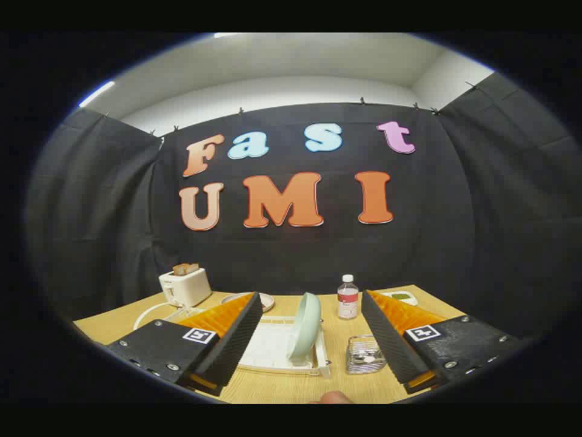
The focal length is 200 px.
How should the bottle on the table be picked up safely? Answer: Grip it gently around its sides and keep it upright so that it doesn't tip or spill.
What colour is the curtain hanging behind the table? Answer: The curtain behind the table is black.
Camera distance of the surface at (319,235)? Answer: Depth: 78.1 centimeters.
How far do you reckon the shallow dish @ (267,299) is from the white toaster @ (186,285)? Answer: I get 30.5 centimeters.
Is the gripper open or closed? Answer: It is open.
Which object lies further away from the lens, the spot @ (276,352) or the shallow dish @ (267,299)? Answer: The shallow dish is the more distant one.
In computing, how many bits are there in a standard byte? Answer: A standard byte has eight bits.
